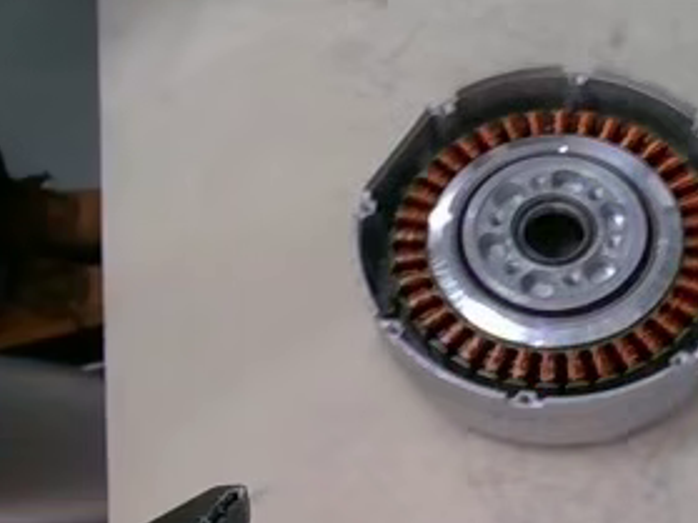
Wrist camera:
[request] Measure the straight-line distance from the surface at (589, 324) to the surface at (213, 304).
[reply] 9.5 centimeters.
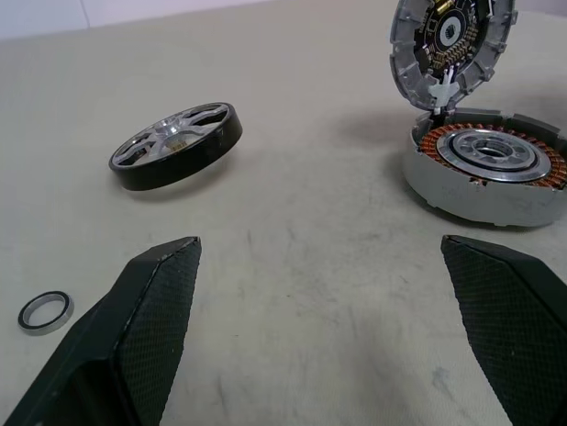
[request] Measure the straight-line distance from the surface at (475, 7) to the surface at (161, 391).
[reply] 23.1 centimeters.
